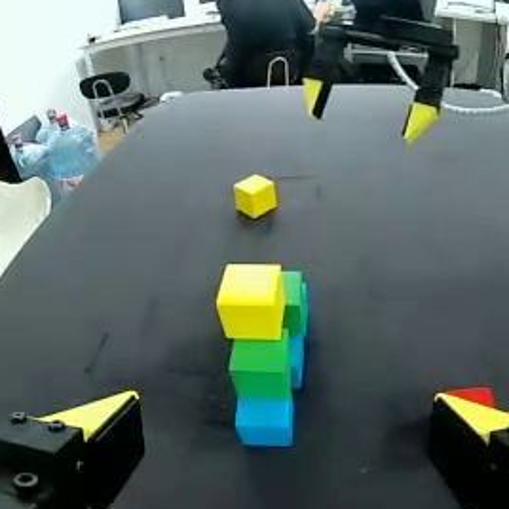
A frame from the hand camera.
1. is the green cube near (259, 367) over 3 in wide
Nope
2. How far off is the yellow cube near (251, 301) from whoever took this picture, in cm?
20.2 cm, roughly.
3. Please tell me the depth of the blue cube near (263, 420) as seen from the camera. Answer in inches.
Somewhere near 8.3 in.
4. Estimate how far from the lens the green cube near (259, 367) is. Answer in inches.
Somewhere near 8.1 in.
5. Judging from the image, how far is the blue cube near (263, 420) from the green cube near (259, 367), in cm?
Roughly 3.4 cm.
